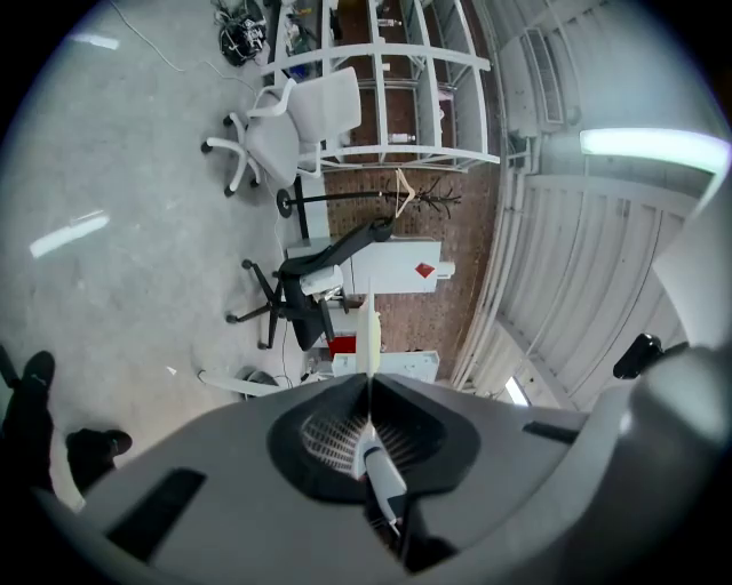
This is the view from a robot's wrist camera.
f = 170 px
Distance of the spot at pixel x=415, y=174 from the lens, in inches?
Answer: 62.1
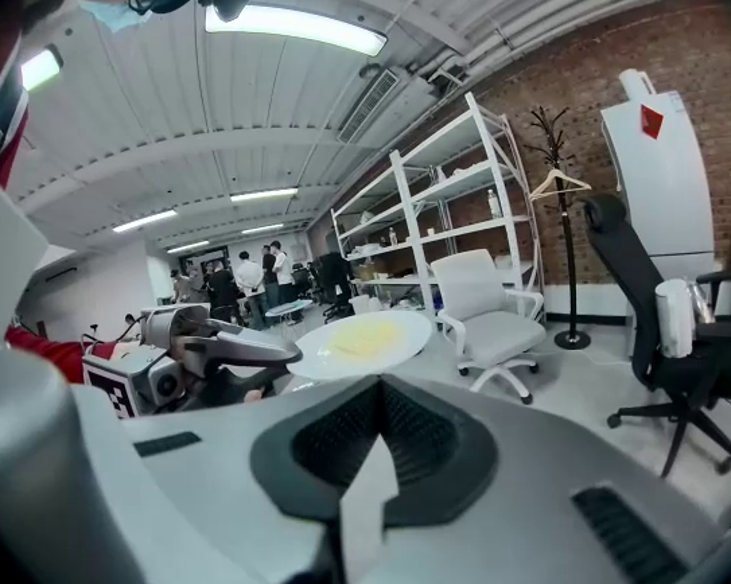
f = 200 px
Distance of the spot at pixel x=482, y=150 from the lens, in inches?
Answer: 57.5
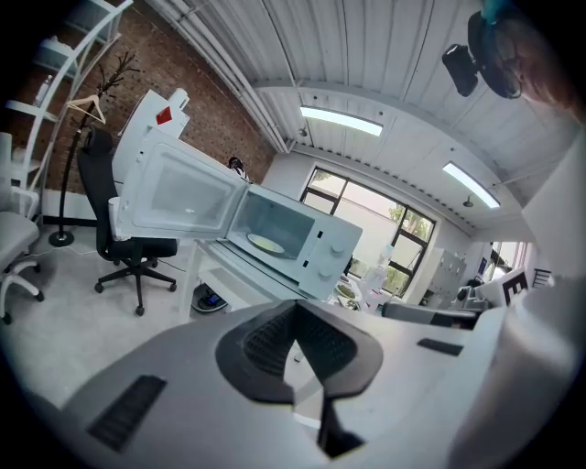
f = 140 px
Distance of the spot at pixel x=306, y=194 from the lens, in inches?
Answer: 124.8
